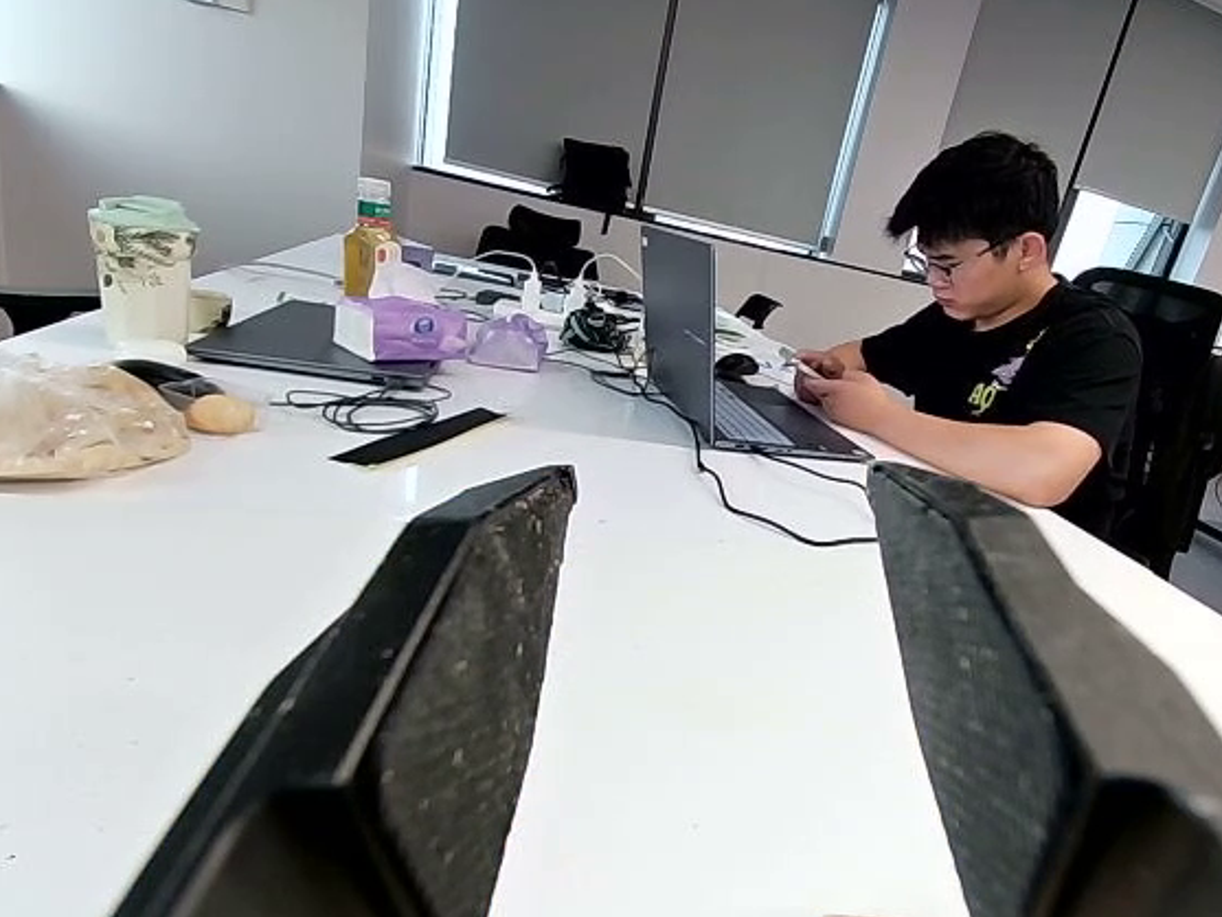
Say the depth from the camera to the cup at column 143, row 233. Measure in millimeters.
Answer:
Approximately 649mm
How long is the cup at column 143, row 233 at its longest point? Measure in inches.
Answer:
Approximately 5.7in
